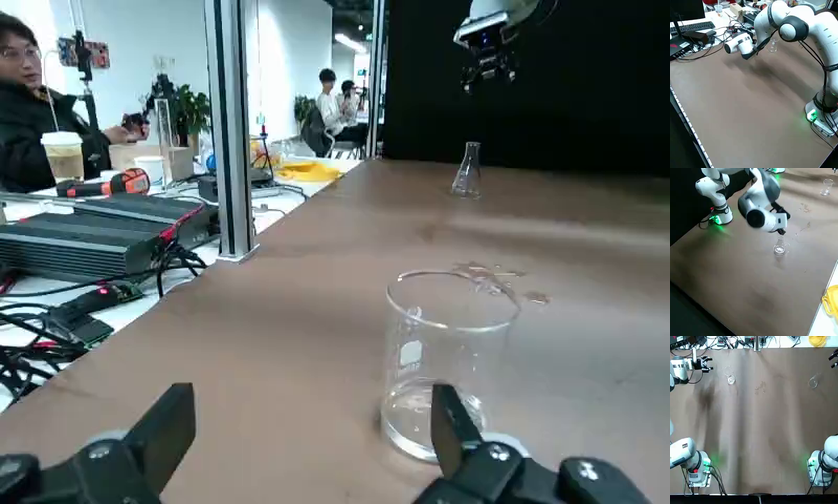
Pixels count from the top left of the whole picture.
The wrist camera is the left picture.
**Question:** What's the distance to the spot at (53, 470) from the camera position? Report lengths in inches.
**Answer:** Roughly 3.9 inches from the viewpoint.

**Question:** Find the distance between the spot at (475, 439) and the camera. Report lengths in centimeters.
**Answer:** It's 10.5 centimeters away.

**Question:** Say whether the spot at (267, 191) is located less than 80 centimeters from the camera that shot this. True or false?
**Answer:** false

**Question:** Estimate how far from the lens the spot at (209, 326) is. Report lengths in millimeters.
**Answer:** 463 millimeters, roughly.

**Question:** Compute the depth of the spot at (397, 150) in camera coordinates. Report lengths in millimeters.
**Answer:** I'd estimate 1700 millimeters.

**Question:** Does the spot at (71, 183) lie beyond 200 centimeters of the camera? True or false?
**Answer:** false

